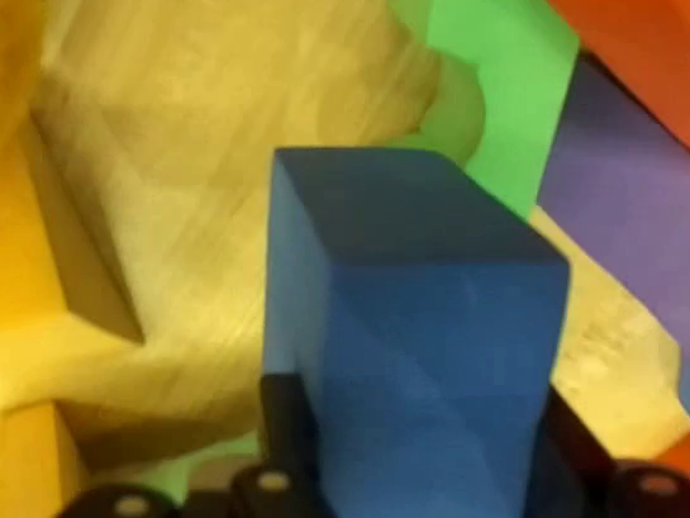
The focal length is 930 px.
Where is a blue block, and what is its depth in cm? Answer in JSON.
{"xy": [445, 351], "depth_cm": 13.5}
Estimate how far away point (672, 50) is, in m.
0.186
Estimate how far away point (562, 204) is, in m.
0.246
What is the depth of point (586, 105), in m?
0.244
